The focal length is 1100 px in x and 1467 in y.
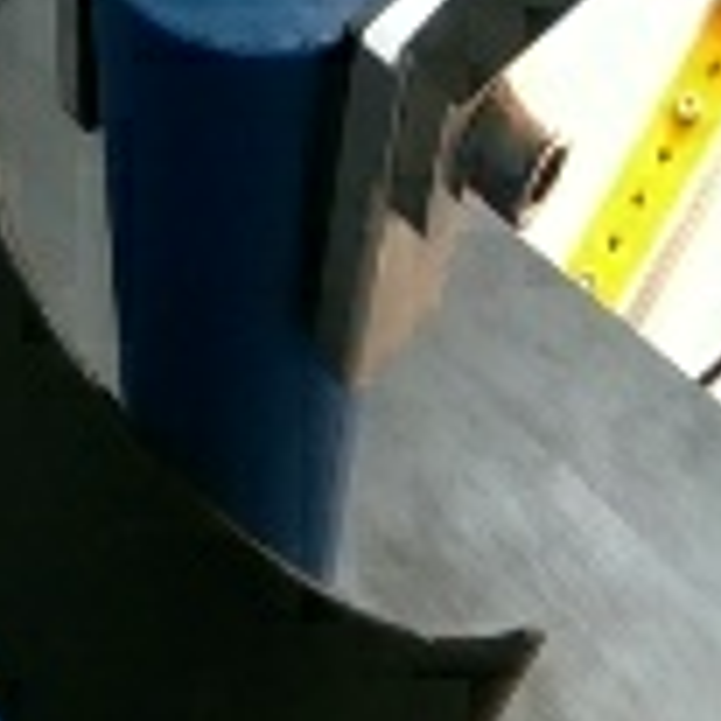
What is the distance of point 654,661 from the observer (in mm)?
404

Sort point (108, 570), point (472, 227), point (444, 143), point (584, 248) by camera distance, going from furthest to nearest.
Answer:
point (584, 248), point (472, 227), point (108, 570), point (444, 143)

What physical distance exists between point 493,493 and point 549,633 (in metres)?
0.049

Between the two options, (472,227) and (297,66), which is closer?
(297,66)

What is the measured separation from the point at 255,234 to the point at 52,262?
1.187 ft

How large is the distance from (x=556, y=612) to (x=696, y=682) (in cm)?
4.9

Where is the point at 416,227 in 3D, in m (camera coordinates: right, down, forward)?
(0.005, -0.010, 0.115)

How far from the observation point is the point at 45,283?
18.03 inches

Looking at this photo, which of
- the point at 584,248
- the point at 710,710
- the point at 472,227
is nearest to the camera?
the point at 710,710

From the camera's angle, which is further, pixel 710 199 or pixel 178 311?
pixel 710 199

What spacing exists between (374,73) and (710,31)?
0.503m

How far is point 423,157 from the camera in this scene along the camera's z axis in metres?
0.111

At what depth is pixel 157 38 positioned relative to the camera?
4.43 inches

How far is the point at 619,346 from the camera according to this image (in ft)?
1.620

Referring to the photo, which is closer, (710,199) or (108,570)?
(108,570)

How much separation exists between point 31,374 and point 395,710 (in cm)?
7.0

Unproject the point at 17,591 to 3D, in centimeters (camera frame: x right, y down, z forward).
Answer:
(-5.3, 2.7, 16.4)

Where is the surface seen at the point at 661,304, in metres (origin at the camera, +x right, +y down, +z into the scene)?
(0.154, -0.022, 0.609)

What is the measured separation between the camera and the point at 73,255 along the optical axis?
0.469m

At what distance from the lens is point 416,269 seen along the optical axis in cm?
12.7

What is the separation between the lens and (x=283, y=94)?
0.114m

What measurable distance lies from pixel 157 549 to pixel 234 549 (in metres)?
0.013

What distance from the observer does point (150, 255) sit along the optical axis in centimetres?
13.0
